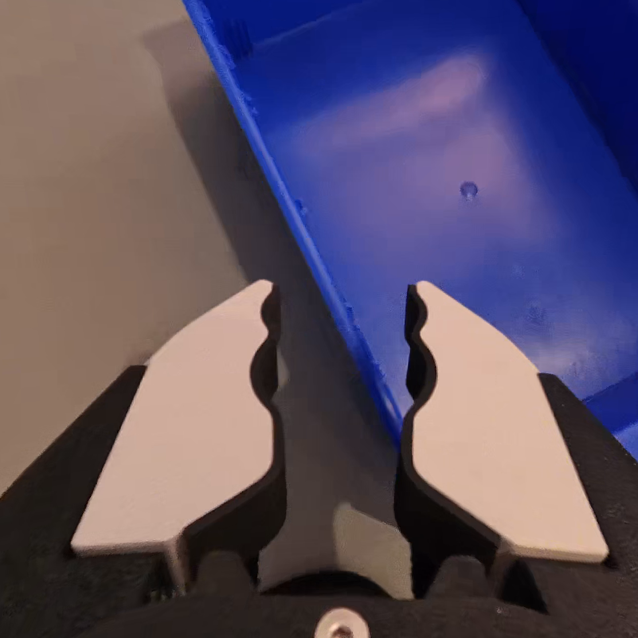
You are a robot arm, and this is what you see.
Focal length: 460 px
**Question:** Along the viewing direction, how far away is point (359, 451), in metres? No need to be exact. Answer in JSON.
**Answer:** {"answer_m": 0.24}

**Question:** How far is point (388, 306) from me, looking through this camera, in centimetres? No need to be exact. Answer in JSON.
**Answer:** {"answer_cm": 25}

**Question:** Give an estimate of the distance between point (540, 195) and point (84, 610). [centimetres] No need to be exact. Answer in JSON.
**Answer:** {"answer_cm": 27}

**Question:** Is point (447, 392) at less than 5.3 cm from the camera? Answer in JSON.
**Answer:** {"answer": false}

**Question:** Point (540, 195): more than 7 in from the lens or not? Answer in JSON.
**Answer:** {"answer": true}

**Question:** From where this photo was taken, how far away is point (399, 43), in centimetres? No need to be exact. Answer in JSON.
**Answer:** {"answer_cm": 27}

